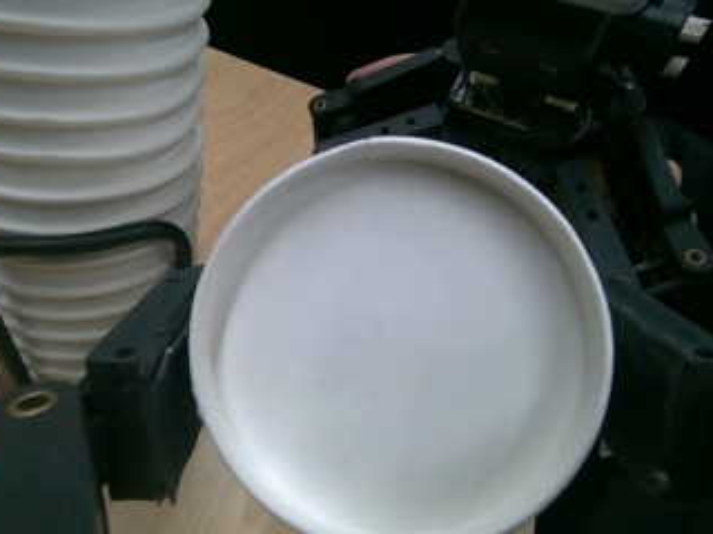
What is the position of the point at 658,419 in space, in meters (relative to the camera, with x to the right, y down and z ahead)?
(0.043, 0.022, 0.071)

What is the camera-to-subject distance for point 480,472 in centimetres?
7.3

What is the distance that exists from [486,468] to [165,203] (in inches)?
5.29

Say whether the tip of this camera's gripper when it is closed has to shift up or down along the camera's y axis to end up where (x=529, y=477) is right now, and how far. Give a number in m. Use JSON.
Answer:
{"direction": "down", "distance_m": 0.023}

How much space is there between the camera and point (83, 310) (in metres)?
0.17

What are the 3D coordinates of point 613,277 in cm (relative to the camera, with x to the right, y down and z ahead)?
(7.6, 0.3, 14.5)

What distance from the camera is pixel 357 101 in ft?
0.60

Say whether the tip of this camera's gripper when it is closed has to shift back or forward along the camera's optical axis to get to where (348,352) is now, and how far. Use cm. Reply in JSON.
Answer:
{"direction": "back", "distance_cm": 3.8}

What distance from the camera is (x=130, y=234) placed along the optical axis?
0.498 feet

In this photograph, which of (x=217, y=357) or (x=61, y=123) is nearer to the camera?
(x=217, y=357)

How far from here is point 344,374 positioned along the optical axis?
0.248 feet

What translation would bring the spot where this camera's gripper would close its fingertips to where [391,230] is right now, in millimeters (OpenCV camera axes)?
(1, -13, -38)

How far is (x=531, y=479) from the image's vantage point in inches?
2.76

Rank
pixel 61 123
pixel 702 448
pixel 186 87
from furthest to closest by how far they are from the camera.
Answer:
1. pixel 186 87
2. pixel 61 123
3. pixel 702 448

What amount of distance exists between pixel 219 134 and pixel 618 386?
42.8 cm

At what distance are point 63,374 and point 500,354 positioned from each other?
18.5 cm

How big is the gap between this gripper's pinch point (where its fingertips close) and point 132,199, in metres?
0.09

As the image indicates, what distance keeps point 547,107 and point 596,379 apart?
11.5 cm

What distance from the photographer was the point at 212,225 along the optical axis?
35.3 centimetres

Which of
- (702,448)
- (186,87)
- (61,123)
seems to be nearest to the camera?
(702,448)

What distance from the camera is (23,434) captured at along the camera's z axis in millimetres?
57

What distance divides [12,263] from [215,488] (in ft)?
0.44

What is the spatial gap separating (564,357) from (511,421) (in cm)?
1.3

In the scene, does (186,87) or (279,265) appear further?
(186,87)

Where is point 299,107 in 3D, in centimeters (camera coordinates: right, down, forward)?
(-6.2, -17.2, 51.9)

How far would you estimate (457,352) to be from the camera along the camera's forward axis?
0.247 ft
